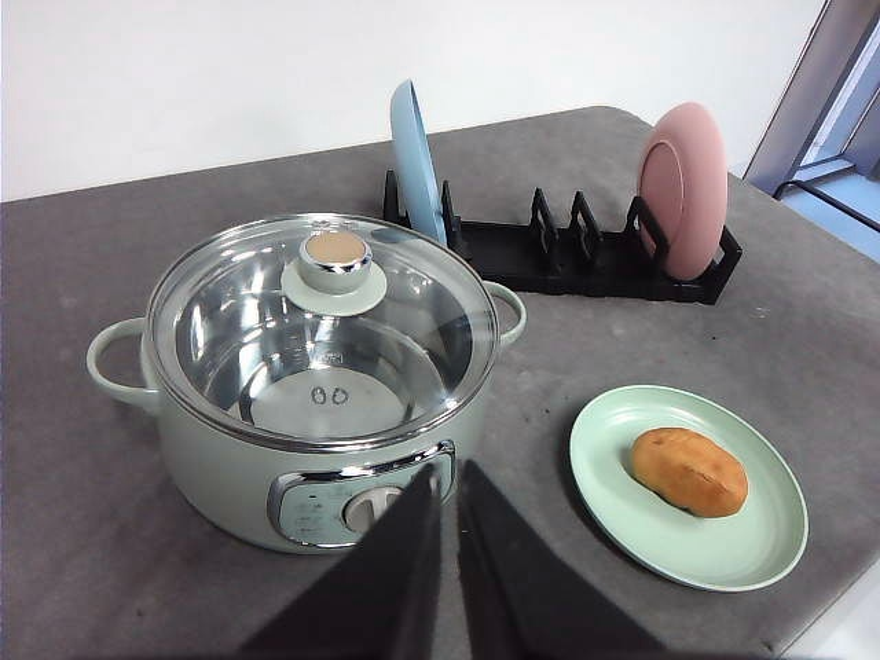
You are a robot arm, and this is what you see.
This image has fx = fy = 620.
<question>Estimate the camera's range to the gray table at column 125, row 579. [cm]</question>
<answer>42.5 cm.</answer>
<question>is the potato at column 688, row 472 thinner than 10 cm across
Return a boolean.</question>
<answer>True</answer>
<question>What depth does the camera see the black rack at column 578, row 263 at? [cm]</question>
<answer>74.7 cm.</answer>
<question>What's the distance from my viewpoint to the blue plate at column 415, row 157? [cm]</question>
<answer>59.3 cm.</answer>
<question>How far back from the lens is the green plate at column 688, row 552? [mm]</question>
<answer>500 mm.</answer>
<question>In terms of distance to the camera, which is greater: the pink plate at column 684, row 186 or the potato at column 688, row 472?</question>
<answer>The pink plate.</answer>
